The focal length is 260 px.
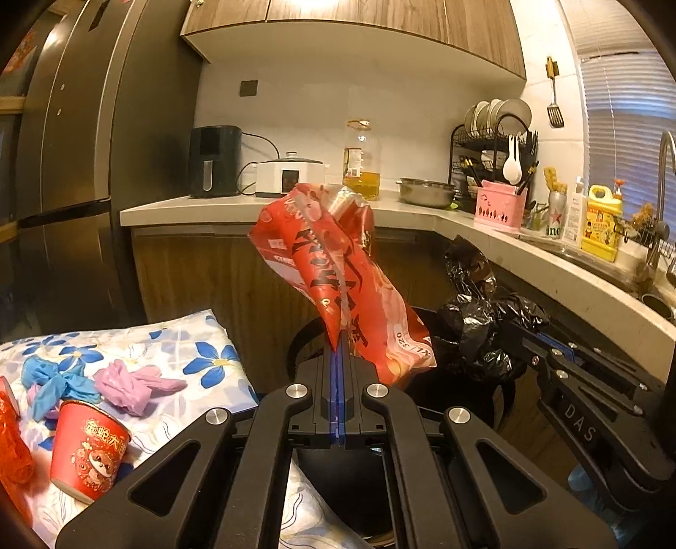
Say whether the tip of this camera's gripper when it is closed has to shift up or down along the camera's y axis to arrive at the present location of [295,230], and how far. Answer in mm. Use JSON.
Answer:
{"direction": "up", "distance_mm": 60}

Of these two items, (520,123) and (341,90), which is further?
(341,90)

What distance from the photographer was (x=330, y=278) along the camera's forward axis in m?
0.13

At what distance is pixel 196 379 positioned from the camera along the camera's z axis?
0.917 ft

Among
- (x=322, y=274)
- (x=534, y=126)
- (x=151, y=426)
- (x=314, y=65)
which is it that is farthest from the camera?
(x=314, y=65)

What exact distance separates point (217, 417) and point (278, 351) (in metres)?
0.82

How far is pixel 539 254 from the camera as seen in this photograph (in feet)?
1.10

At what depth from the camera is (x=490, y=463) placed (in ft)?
0.16

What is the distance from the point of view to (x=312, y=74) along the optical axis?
99.1 cm

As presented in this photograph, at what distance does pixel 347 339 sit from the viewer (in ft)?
0.37

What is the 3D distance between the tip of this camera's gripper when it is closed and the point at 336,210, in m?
0.08

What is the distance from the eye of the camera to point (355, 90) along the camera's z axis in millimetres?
1040

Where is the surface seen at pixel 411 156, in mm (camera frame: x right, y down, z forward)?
(377, -602, 1179)

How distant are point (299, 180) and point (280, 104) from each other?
53.1 centimetres

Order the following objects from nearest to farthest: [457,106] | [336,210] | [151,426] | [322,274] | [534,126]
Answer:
1. [322,274]
2. [336,210]
3. [151,426]
4. [534,126]
5. [457,106]

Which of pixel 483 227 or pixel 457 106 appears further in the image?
pixel 457 106

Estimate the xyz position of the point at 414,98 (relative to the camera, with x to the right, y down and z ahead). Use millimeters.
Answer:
(401, -912, 1064)

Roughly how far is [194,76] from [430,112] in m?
1.21

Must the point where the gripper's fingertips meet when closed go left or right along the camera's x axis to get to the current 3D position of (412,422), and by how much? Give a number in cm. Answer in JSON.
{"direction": "right", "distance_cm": 2.3}

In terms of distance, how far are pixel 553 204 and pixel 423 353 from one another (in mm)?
979

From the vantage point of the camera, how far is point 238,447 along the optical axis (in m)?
0.06

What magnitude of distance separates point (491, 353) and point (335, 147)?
119.4cm

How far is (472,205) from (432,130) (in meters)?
0.45

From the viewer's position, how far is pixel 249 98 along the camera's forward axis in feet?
3.29

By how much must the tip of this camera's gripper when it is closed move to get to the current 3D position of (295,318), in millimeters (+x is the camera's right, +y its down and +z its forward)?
(-126, 95, 669)

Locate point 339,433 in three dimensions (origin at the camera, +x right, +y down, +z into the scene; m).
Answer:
(0.001, 0.047, 0.069)

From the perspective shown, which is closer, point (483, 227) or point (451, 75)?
point (483, 227)
